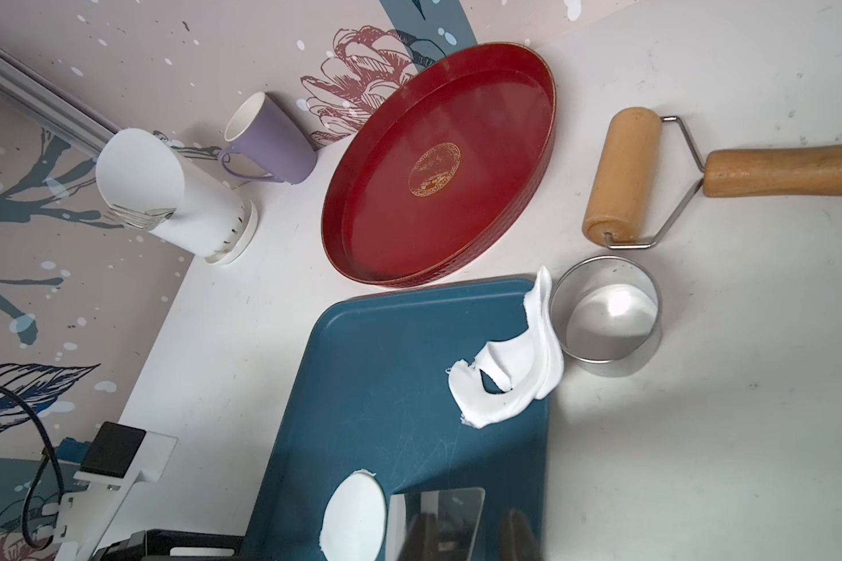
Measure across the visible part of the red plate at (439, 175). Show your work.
Physical span ≈ 30.0 cm
Edge pixels: (340, 271), (546, 65)
Span in the image = √((546 − 340)² + (271 − 65)²) = 291 px
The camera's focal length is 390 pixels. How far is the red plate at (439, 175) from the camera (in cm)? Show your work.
Depth = focal length × physical span / span in the image = 390 × 30.0 / 291 = 40.2 cm
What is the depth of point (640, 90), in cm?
34.5
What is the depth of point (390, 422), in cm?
32.3
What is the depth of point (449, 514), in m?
0.211
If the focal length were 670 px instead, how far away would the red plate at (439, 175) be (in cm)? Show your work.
Depth = focal length × physical span / span in the image = 670 × 30.0 / 291 = 69.1 cm
